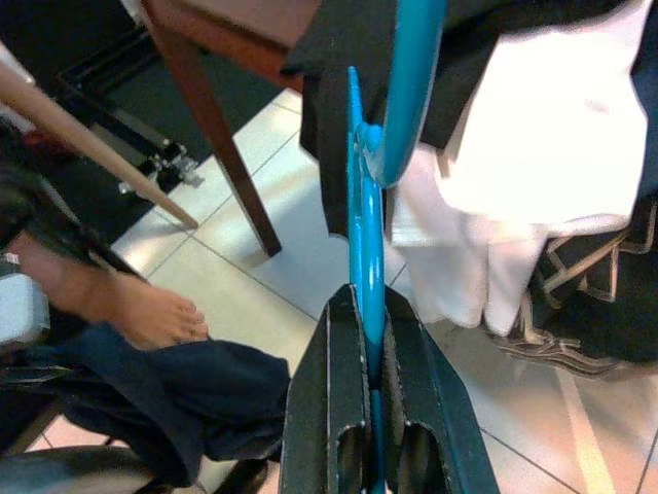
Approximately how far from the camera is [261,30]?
0.369 metres

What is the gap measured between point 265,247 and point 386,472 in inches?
40.90

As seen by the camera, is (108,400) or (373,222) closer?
(373,222)

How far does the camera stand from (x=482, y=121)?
21.3 centimetres

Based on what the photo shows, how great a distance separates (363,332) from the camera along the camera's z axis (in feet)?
0.267

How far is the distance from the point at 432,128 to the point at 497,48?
49 millimetres

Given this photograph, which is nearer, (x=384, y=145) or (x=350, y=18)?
(x=384, y=145)

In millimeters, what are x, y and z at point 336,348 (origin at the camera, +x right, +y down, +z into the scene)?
(2, 20, 76)

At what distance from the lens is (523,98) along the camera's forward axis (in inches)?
7.99

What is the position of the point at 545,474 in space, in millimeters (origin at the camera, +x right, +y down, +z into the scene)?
(397, 427, 744)

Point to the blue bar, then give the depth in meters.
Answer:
(366, 237), 0.091 meters

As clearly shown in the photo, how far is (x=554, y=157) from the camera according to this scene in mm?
201

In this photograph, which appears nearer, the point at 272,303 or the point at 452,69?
the point at 452,69

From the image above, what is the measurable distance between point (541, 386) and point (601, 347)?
25.21 inches

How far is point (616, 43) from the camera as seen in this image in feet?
0.610

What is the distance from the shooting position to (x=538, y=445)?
77.2 centimetres

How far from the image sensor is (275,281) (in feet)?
3.601

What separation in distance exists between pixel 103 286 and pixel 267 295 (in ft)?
1.696
